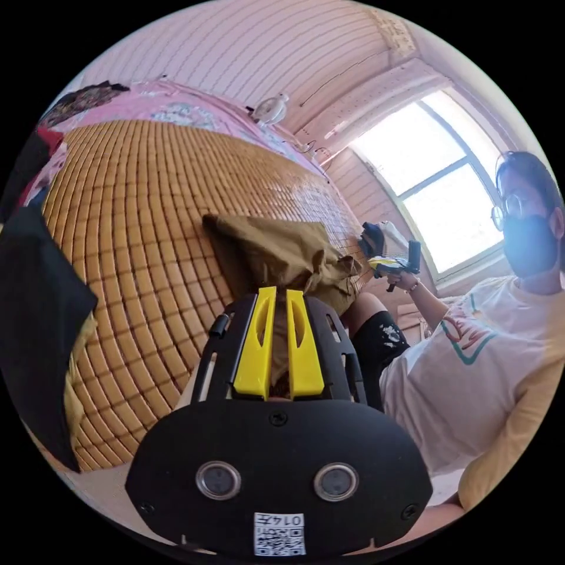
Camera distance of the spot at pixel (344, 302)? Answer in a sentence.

By my estimate, the spot at pixel (344, 302) is 517mm from the camera.

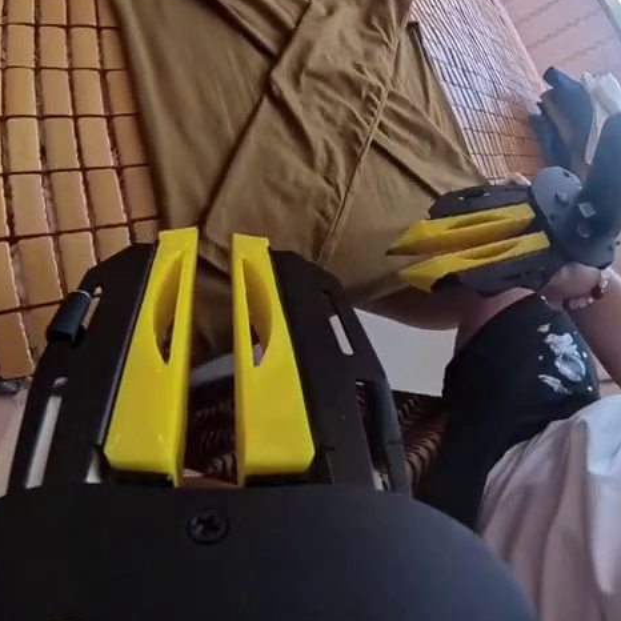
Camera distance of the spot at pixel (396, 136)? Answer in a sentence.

By my estimate, the spot at pixel (396, 136) is 384mm from the camera.

